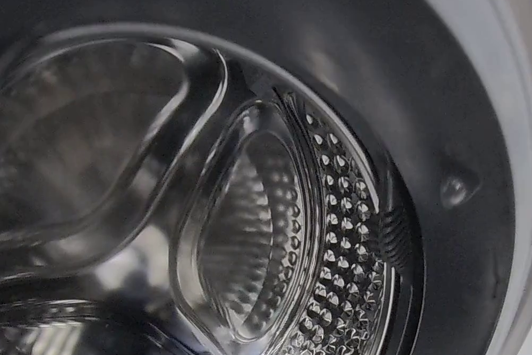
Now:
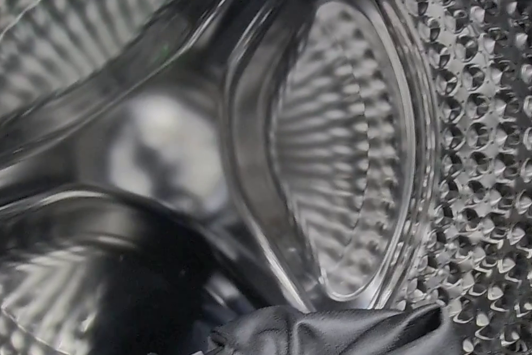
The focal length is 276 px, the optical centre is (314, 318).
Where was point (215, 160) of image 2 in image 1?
[166, 274]
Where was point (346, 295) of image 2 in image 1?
[250, 340]
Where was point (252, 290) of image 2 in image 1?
[187, 342]
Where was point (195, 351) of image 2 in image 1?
out of view
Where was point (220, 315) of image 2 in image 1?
[166, 354]
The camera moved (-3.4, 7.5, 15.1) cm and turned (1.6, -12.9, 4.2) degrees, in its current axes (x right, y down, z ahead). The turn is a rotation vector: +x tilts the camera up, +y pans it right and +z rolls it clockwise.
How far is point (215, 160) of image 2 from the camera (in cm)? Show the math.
Same point in image 1: (166, 274)
Lens distortion: too large to triangulate
Depth ≈ 16.3 cm
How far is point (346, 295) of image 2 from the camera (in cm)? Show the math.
Same point in image 1: (250, 340)
Lens distortion: small
With the camera's turn undone = (250, 340) rotated by (-1.6, 12.9, -4.2) degrees = (315, 349)
Parallax in y = 349 − 295 = 54 px
Pixels from centre = 349 − 318 = 31 px
Depth = (focal length × move down − pixels from centre × move ahead) / parallax = (276 × 7.5 − 31 × 15.1) / 54 = (2070 − 468.1) / 54 = 1601.9 / 54 = 29.7 cm
